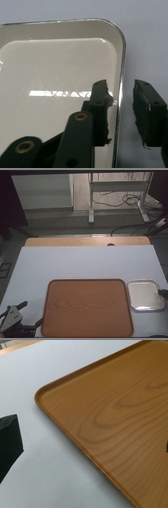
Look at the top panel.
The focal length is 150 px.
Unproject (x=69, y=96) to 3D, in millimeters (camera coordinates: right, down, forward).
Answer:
(-12, 11, 138)

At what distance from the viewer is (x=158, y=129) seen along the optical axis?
2.65 inches

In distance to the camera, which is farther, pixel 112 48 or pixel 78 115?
pixel 112 48

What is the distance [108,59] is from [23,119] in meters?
0.092

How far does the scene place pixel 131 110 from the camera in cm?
12.3

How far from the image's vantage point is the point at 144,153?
0.110 metres

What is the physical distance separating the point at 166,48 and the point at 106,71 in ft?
0.202

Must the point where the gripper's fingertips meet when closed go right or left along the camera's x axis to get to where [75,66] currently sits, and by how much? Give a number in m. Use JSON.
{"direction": "left", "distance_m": 0.034}

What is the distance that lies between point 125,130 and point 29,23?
13.4 cm

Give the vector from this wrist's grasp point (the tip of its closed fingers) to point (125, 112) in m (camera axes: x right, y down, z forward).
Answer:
(0.009, 0.016, 0.013)

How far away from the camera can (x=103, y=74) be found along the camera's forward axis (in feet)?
0.412

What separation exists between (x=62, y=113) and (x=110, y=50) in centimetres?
6.9

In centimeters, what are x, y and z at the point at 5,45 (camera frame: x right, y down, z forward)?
(-8.5, -4.3, 18.2)

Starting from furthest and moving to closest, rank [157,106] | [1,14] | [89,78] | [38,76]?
1. [1,14]
2. [38,76]
3. [89,78]
4. [157,106]

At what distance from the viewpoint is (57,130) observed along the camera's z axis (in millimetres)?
121

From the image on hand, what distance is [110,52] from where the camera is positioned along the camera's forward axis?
0.434 ft

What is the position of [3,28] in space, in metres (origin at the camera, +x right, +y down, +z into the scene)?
(-0.081, -0.056, 0.168)

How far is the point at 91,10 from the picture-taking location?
0.165m

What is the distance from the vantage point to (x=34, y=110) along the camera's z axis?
0.144m

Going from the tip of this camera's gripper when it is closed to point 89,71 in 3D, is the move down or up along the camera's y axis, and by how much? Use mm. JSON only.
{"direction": "up", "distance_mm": 20}

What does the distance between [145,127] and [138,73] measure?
0.229ft

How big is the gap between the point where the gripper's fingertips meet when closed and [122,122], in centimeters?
2.6

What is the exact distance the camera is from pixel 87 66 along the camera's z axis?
5.30 inches

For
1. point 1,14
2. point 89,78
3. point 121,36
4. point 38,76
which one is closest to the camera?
point 121,36

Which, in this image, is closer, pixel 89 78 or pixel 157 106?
pixel 157 106

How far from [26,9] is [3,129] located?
0.138 m

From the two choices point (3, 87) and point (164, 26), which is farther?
point (3, 87)
